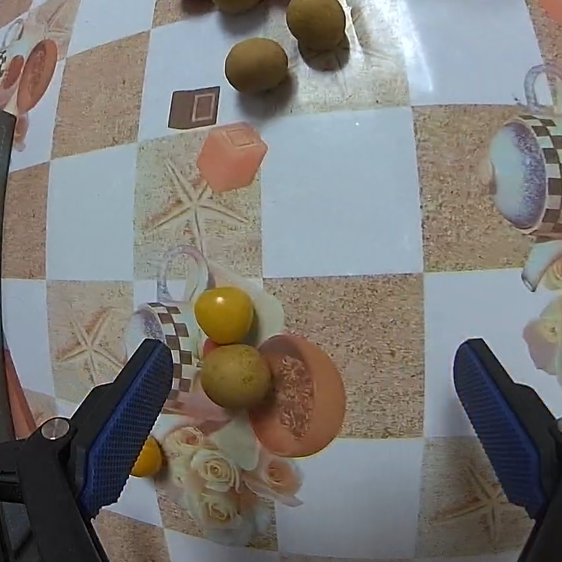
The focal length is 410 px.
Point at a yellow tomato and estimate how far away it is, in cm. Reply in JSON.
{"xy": [224, 311], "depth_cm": 14.4}
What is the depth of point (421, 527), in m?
0.14
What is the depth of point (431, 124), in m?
0.15
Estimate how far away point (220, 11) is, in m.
0.17
